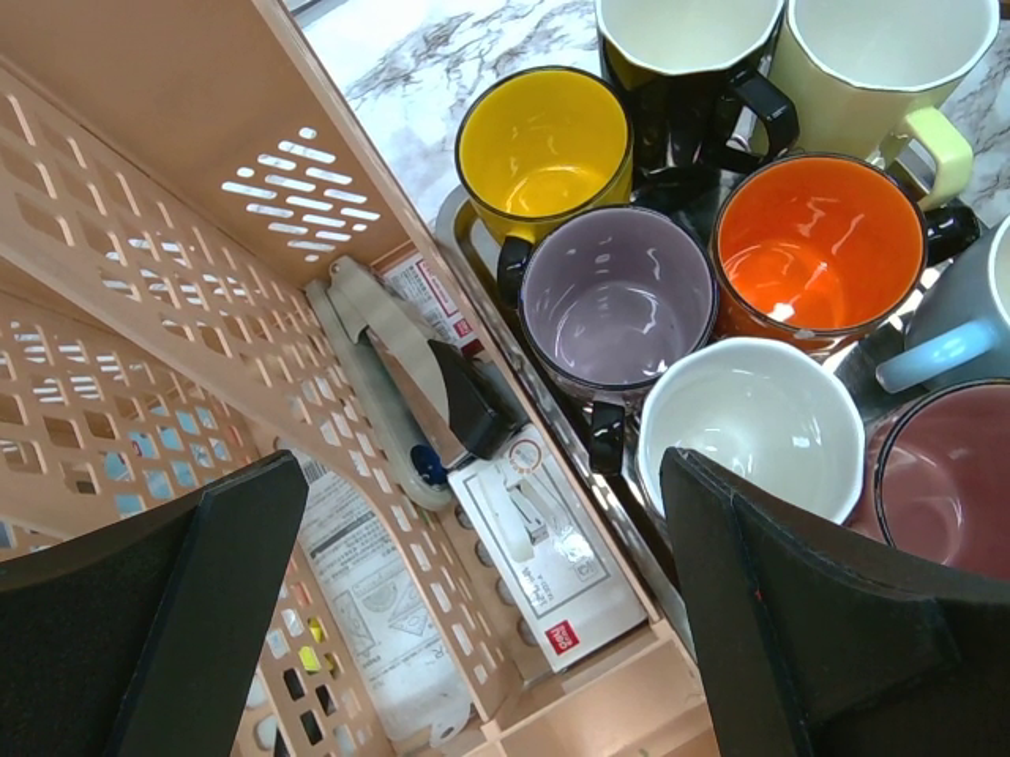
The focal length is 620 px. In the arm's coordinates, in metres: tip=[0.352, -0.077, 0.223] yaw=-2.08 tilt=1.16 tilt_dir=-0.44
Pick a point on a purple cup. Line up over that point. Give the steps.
Purple cup: pixel (619, 295)
Where the gripper would land: (553, 515)
Error right in the picture ≈ 0.040 m
Error up in the picture ≈ 0.124 m
Picture right, in the arm's axes = (cos(yaw), sin(yaw)) = (cos(-2.08), sin(-2.08)) = (-0.487, -0.873)
Picture up, in the arm's axes = (-sin(yaw), cos(yaw)) = (0.873, -0.487)
Move = error right × picture right + error up × picture up = 0.040 × (-0.487, -0.873) + 0.124 × (0.873, -0.487) = (0.089, -0.095) m
Goal = tip + move = (0.352, -0.077) + (0.089, -0.095) = (0.441, -0.172) m
Distance to move = √(0.089² + (-0.095)²) = 0.130 m
Lined up before moving (within 0.02 m)? 0.130 ≥ 0.02, so no
